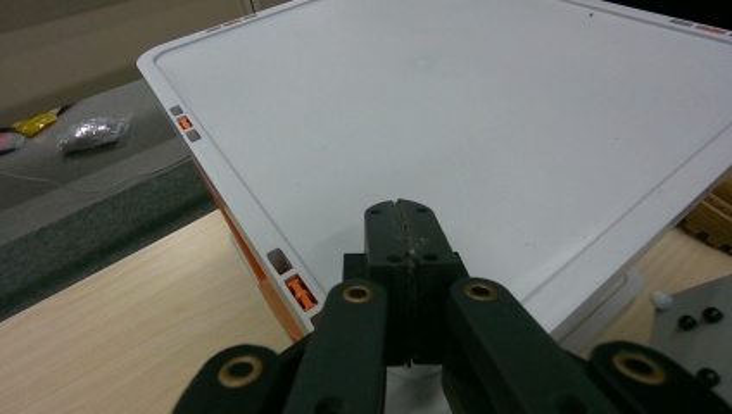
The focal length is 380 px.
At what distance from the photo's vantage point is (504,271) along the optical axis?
0.351ft

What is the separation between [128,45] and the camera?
3.956 ft

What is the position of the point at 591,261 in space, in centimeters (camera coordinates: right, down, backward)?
(6.3, 1.5, -10.3)

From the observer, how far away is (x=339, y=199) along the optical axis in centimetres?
13.3

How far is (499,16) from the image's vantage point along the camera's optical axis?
0.224 meters

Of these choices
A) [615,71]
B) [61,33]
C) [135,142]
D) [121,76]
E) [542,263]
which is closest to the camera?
[542,263]

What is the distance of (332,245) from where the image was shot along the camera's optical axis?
119 millimetres

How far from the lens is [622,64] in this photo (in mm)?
175

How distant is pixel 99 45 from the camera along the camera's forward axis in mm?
1160

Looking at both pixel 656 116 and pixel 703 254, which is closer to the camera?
pixel 656 116

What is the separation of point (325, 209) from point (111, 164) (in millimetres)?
1697

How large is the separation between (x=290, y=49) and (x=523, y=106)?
5.31 inches

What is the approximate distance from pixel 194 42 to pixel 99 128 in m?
1.735

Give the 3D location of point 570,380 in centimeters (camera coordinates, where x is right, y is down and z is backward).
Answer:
(2.8, 2.3, -5.0)

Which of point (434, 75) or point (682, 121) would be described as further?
point (434, 75)

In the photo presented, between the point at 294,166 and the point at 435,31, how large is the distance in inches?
5.15

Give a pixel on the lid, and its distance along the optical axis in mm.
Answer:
(484,111), 161 mm

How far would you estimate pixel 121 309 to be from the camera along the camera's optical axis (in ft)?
0.996
